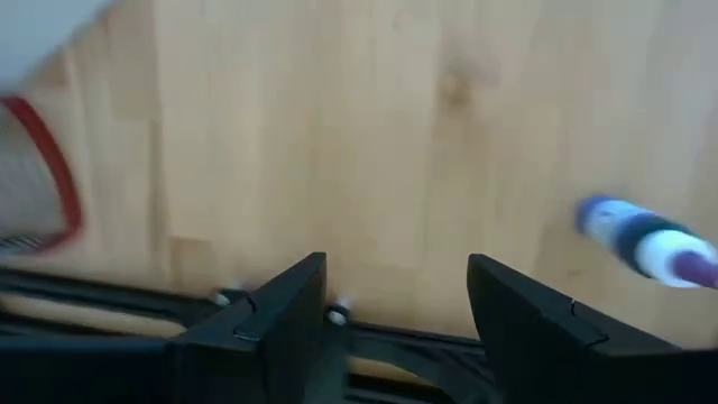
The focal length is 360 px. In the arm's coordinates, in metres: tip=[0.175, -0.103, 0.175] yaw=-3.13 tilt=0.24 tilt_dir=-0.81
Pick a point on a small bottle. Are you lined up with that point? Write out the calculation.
Small bottle: pixel (664, 251)
Where the gripper would land: (414, 189)
Offset right in the image: about 0.132 m
Offset up in the image: about -0.019 m
Image right, in the arm's axes = (cos(yaw), sin(yaw)) = (cos(-3.13), sin(-3.13)) = (-1.000, -0.012)
Image up, in the arm's axes = (-sin(yaw), cos(yaw)) = (0.012, -1.000)
Move = offset right * image right + offset up * image up = 0.132 * (-1.000, -0.012) + (-0.019) * (0.012, -1.000) = (-0.132, 0.017) m
New position = tip + move = (0.175, -0.103) + (-0.132, 0.017) = (0.043, -0.086) m
Length of the move = sqrt((-0.132)^2 + 0.017^2) = 0.133 m
Lined up (within 0.02 m)? 0.133 >= 0.02, so no
